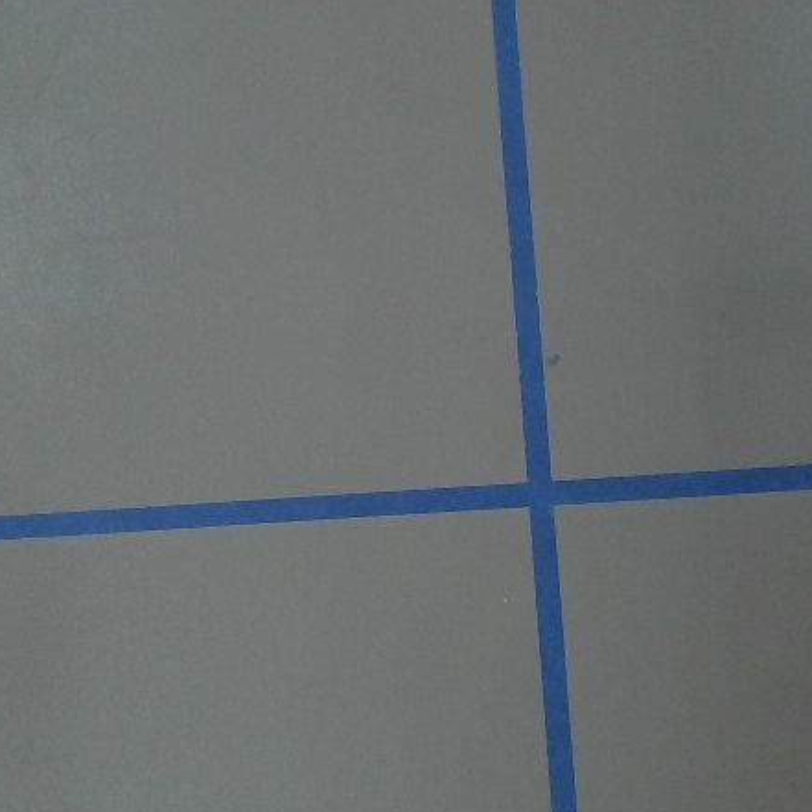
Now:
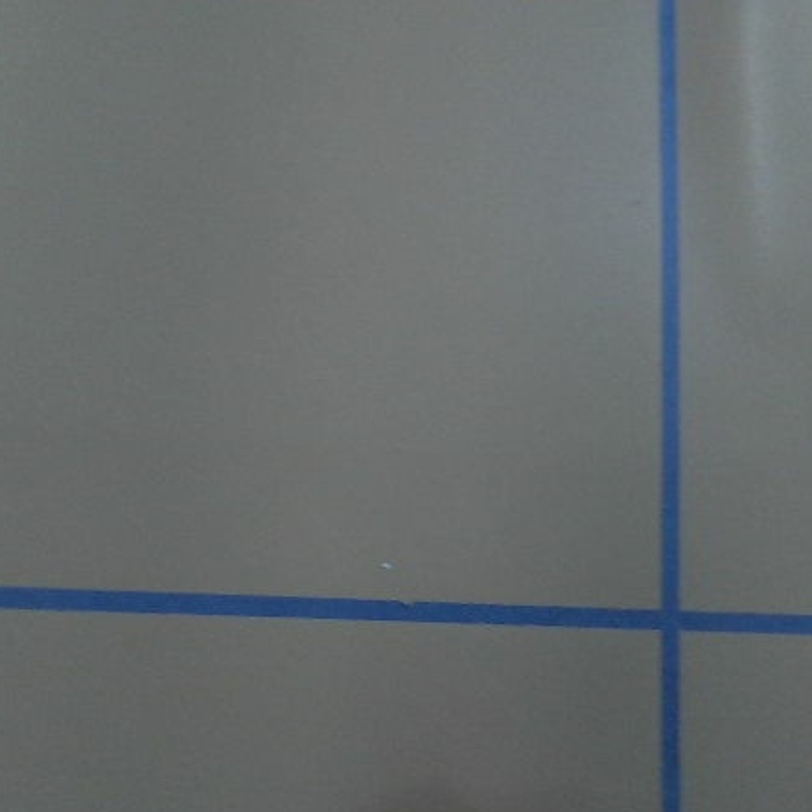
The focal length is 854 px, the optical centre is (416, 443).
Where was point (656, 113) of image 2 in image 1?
out of view
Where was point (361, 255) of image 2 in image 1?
out of view
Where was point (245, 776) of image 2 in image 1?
out of view
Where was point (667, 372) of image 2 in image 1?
out of view
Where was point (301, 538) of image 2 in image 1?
out of view
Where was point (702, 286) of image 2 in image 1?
out of view
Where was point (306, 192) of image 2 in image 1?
out of view
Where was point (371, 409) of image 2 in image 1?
out of view
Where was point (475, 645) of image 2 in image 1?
out of view
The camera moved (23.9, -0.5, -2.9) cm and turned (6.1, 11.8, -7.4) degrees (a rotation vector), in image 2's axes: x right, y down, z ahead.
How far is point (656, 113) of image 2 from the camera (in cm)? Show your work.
Same point in image 1: out of view, so can't triangulate
Depth ≈ 48.1 cm
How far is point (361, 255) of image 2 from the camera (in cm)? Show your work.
Same point in image 1: out of view, so can't triangulate
Depth ≈ 44.1 cm
